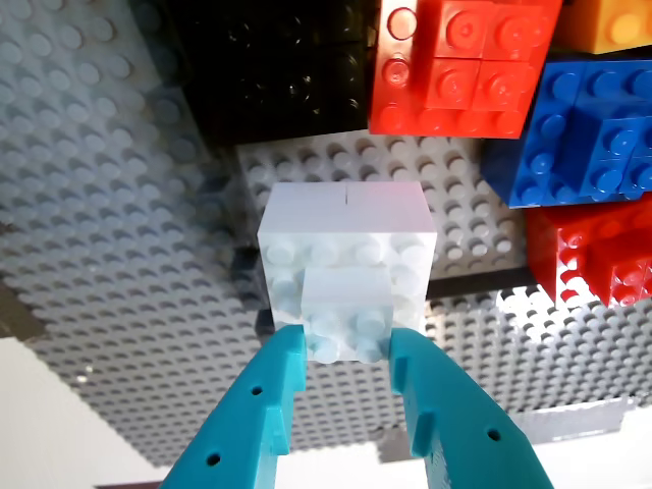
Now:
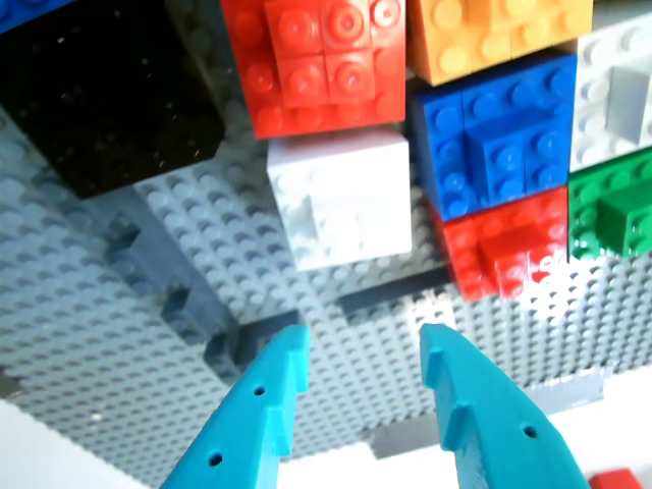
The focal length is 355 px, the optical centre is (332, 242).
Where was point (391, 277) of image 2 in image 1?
[458, 272]
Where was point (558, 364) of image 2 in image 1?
[589, 388]
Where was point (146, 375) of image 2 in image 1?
[179, 337]
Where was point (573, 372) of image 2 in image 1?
[601, 398]
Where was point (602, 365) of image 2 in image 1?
[631, 395]
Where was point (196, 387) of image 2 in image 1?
[226, 358]
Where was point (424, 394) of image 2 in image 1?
hidden
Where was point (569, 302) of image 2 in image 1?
[623, 326]
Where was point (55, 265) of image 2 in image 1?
[120, 204]
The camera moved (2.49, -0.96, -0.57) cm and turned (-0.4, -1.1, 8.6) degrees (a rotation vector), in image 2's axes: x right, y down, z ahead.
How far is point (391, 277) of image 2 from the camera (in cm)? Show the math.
Same point in image 1: (458, 272)
Lens distortion: small
Corrected for the turn = (458, 272) rotated by (0.4, 1.1, -8.6) degrees = (469, 250)
Shift in x = 469 − 391 = 78 px
Pixels from centre = 469 − 332 = 137 px
Depth = (focal length × move right − pixels from centre × move ahead) / shift = (355 × 2.49 − 137 × (-0.57)) / 78 = (883.95 − (-78.09)) / 78 = 962.04 / 78 = 12.3 cm
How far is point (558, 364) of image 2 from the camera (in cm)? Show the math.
Same point in image 1: (589, 388)
Lens distortion: small
Corrected for the turn = (589, 388) rotated by (0.4, 1.1, -8.6) degrees = (618, 346)
Shift in x = 618 − 558 = 60 px
Pixels from centre = 618 − 332 = 286 px
Depth = (focal length × move right − pixels from centre × move ahead) / shift = (355 × 2.49 − 286 × (-0.57)) / 60 = (883.95 − (-163.02)) / 60 = 1046.97 / 60 = 17.4 cm
